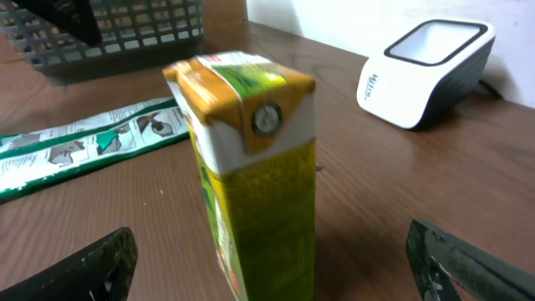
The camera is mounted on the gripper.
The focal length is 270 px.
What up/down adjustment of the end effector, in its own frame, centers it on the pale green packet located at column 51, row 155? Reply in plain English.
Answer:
Shift 5.6 cm down.
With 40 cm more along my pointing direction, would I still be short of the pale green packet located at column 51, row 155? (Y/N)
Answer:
N.
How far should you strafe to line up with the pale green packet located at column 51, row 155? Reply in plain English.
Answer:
Maybe 23.5 cm to the left.
